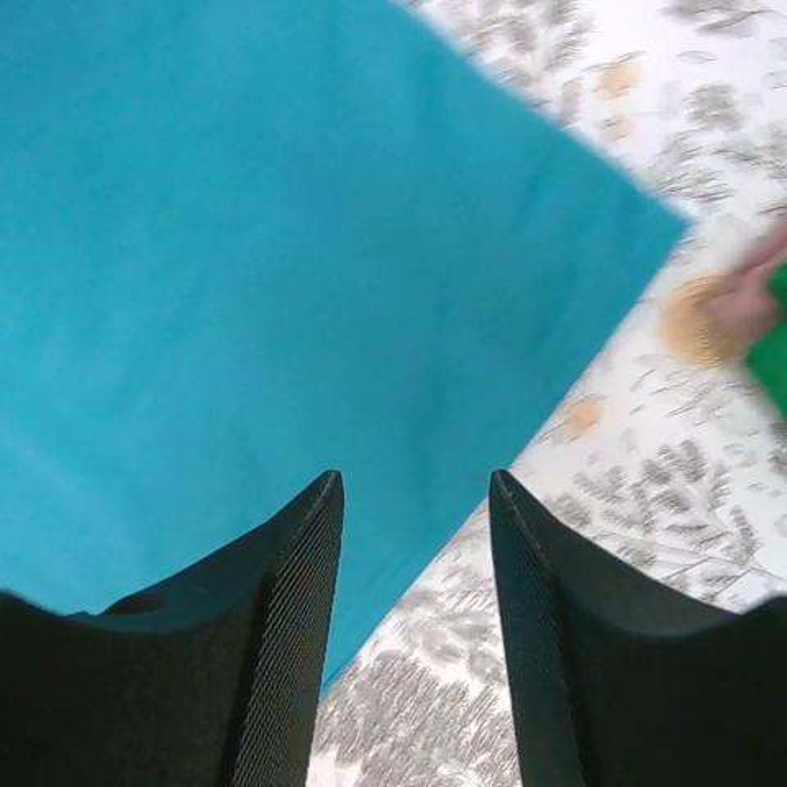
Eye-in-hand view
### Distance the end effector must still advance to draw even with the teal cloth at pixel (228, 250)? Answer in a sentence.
The forward distance from the fingertips along the gripper's axis to the teal cloth at pixel (228, 250) is 6.2 in.

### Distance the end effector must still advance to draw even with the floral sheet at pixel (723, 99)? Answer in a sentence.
The forward distance from the fingertips along the gripper's axis to the floral sheet at pixel (723, 99) is 7.1 in.

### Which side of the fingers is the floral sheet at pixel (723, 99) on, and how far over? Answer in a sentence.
Measured sideways from the fingers, the position of the floral sheet at pixel (723, 99) is 4.9 in right.

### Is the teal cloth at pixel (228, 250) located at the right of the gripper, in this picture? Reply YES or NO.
NO

